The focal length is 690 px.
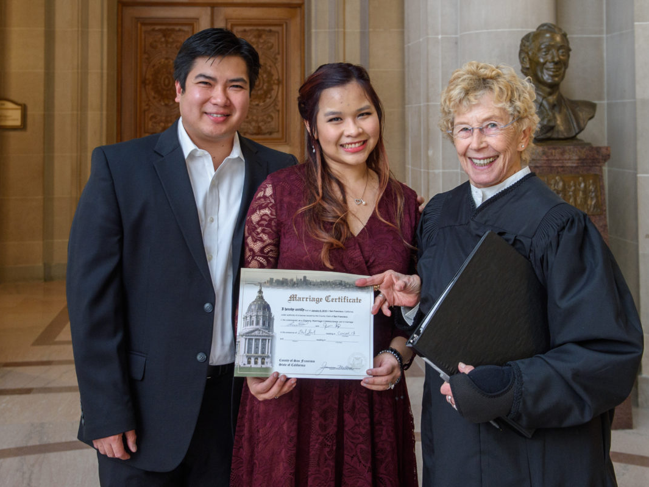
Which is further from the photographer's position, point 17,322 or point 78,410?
point 17,322

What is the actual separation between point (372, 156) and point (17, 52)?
7575 millimetres

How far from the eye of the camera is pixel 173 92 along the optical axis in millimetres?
8419

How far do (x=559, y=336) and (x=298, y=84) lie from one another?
7.31 metres

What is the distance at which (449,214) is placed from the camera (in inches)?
72.9

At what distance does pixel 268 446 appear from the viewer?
2.01 m

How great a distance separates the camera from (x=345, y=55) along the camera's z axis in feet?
25.2

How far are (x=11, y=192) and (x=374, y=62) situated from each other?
4.69 metres

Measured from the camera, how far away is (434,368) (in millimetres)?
1721

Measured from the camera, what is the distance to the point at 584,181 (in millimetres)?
4199

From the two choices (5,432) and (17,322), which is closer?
(5,432)

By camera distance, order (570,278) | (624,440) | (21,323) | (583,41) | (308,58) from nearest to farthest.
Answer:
(570,278) < (624,440) < (583,41) < (21,323) < (308,58)

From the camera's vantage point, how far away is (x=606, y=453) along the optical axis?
168 centimetres

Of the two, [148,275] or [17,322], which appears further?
[17,322]

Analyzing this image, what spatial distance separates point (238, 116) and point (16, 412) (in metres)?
3.25

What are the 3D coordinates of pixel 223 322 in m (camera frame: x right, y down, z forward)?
(-0.31, 0.25, 2.16)

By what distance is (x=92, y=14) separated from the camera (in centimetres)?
827

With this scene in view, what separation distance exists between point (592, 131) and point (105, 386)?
4.24 metres

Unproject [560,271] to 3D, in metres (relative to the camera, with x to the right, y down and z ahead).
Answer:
(0.54, 0.06, 1.56)

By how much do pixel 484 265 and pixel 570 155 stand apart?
2.93 meters

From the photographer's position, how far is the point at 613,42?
16.5 ft

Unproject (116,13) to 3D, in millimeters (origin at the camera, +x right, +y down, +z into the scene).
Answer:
(-2548, -2818, 8474)

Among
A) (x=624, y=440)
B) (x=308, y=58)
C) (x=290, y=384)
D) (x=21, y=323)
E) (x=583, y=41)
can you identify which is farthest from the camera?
(x=308, y=58)
